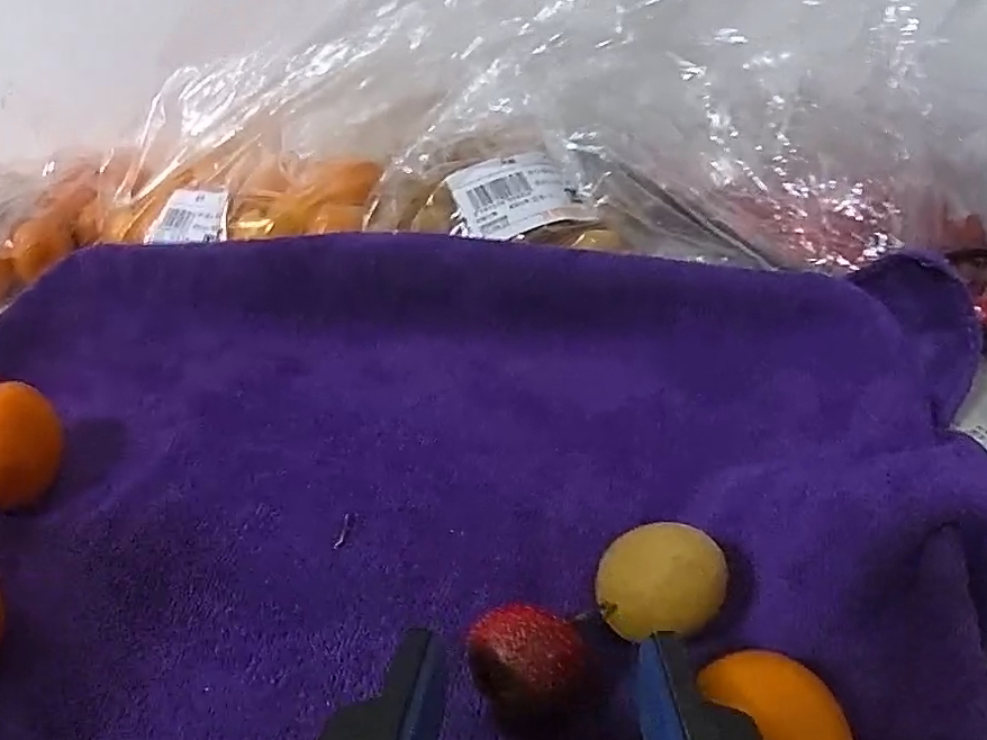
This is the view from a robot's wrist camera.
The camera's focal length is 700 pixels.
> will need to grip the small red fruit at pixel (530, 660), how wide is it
0.023 m
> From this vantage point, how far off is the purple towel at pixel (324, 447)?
0.199 m
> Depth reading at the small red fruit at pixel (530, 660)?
0.129 m
